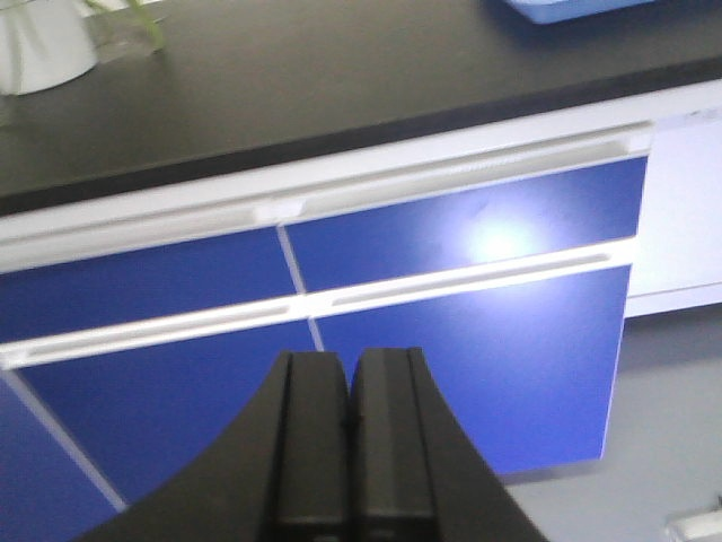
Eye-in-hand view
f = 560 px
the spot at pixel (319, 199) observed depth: 57.1 cm
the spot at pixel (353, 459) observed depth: 8.7 cm
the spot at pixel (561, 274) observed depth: 65.9 cm
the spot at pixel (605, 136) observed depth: 54.7 cm
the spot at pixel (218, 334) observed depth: 68.3 cm
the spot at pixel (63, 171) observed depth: 55.4 cm
